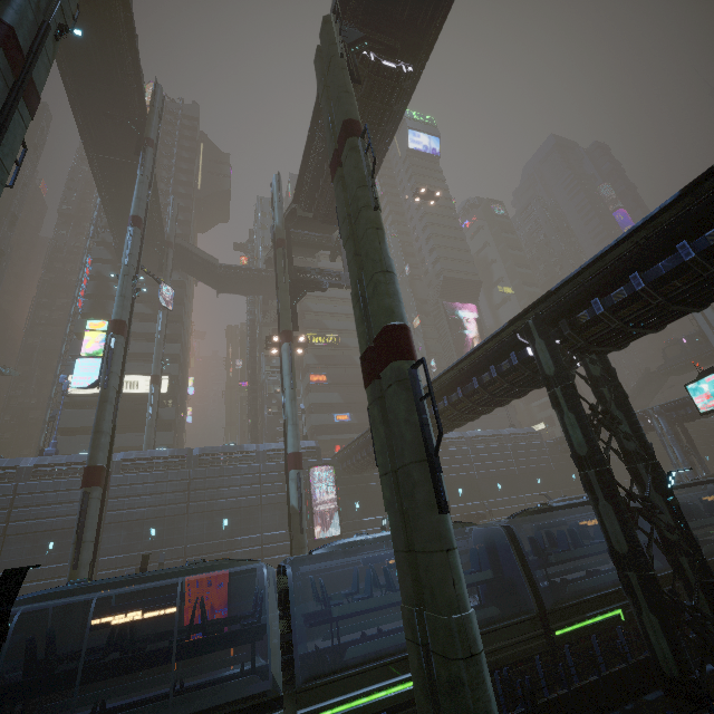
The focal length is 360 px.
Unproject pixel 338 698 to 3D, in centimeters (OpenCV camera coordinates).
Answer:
(-46, 858, 896)

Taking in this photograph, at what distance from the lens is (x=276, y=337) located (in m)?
34.9

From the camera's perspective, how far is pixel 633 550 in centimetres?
1074

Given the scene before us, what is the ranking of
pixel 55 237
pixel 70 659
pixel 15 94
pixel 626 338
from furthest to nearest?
pixel 55 237 → pixel 626 338 → pixel 15 94 → pixel 70 659

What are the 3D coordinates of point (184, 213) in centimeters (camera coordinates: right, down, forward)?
(-2791, -2322, 5781)

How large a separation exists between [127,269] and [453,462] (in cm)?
3617

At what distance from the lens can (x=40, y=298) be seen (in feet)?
232

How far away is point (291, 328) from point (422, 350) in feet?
131

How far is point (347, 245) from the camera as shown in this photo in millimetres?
12844

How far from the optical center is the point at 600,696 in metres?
9.79

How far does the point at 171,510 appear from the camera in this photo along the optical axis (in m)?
29.7

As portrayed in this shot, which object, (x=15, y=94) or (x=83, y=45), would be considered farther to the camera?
(x=83, y=45)

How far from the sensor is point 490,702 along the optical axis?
6422 millimetres

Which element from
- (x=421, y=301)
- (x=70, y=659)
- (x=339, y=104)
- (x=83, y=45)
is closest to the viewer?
(x=70, y=659)

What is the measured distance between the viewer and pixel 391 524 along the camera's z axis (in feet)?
30.0

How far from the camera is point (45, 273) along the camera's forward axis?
7312 centimetres

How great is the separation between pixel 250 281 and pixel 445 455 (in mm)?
34587

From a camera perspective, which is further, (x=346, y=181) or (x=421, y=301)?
(x=421, y=301)

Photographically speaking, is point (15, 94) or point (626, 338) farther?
point (626, 338)

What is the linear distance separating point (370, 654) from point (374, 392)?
896cm

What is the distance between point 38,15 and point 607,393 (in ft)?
77.7

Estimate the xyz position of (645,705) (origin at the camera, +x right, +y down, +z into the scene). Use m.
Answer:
(7.86, 9.50, 9.73)

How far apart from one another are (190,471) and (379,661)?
27109 millimetres
